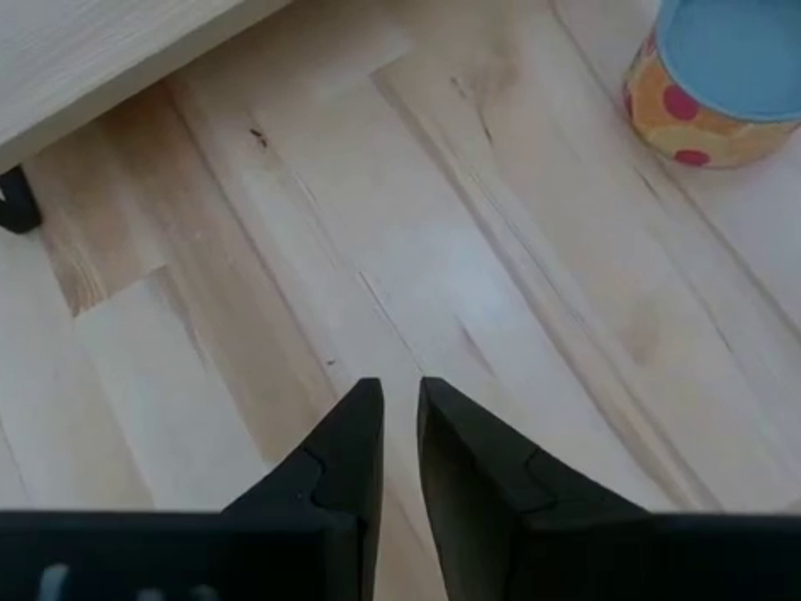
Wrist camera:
How far must the arm move sideways so the gripper is aligned with the can?
(A) right: 12.2 centimetres (B) left: 12.2 centimetres
=> (A) right: 12.2 centimetres
Homework: in the wrist camera image, how far above or below the gripper axis is the can?
(A) up: 6.8 centimetres (B) down: 6.8 centimetres
=> (A) up: 6.8 centimetres
What's the z-distance of the can from the camera?
(A) 18.1 centimetres (B) 27.0 centimetres
=> (A) 18.1 centimetres
